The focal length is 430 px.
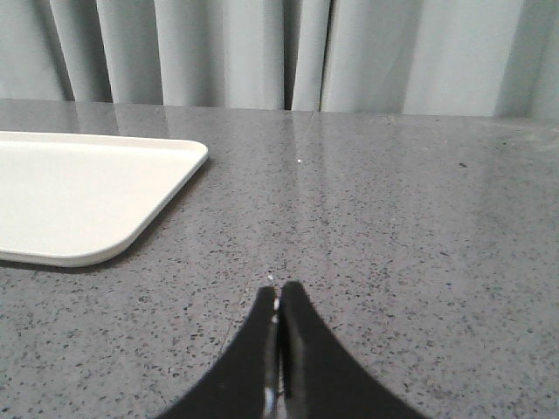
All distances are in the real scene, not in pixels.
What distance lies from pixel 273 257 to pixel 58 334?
0.131m

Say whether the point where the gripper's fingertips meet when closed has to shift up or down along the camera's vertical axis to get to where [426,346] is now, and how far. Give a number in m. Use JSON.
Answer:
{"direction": "down", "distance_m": 0.041}

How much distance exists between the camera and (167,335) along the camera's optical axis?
222 mm

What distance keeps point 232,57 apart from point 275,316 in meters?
0.591

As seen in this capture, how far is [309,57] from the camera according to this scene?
23.45 inches

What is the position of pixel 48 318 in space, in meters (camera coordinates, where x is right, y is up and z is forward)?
(-0.123, -0.064, 0.234)

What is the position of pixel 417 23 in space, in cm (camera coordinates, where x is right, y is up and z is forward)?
(19.4, 24.2, 59.6)

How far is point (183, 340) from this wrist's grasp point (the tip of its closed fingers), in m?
0.120

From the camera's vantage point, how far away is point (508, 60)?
56.1 centimetres

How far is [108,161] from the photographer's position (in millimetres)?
438

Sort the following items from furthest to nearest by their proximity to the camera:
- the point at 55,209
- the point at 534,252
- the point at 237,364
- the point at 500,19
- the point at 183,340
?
1. the point at 500,19
2. the point at 55,209
3. the point at 534,252
4. the point at 183,340
5. the point at 237,364

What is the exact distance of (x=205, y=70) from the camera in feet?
2.174

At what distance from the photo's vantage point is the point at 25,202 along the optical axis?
35.4cm

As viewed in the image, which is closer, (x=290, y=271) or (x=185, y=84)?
(x=290, y=271)

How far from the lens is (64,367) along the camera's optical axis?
204 mm

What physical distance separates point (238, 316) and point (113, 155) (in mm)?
284

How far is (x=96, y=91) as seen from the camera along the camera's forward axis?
699mm

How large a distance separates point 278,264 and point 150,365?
0.335ft

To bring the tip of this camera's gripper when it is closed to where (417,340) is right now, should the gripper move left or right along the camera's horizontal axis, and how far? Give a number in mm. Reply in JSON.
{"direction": "right", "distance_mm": 68}

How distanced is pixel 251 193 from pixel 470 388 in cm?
23.1

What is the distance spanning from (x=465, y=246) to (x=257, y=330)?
247 millimetres

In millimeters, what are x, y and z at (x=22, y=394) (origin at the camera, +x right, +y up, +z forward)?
(-112, -86, 190)

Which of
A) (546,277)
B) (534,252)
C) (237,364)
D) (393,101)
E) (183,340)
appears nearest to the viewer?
(237,364)

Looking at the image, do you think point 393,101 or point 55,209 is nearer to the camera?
point 55,209

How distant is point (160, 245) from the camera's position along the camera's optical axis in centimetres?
29.8

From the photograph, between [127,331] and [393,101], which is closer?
[127,331]

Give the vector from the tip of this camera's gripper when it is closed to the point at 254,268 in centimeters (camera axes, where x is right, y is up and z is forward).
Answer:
(-1.7, -1.2, 15.7)
